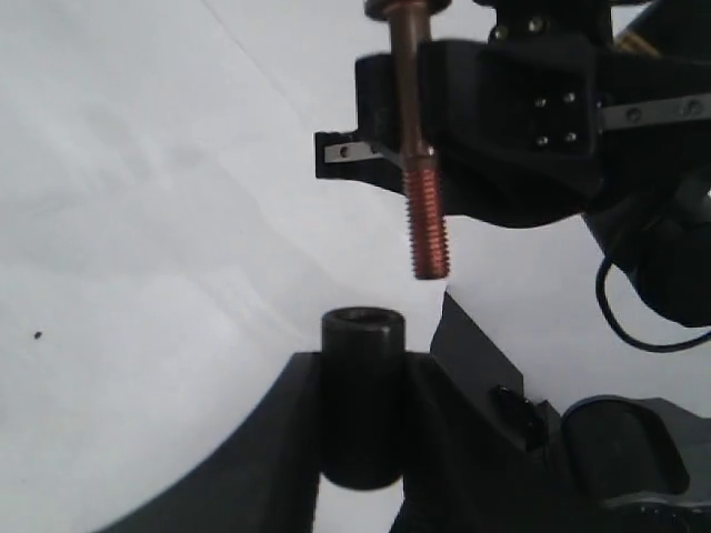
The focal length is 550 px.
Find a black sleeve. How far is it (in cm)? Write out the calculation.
Position in the image: (361, 391)
Edges: (362, 307), (362, 490)
Size in pixels = 490 - 307 = 183 px
Real size: about 3.5 cm
Depth = focal length * real size / size in pixels = 550 * 3.5 / 183 = 10.5 cm
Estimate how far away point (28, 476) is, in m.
0.23
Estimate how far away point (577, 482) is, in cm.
36.6
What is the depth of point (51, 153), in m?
0.36
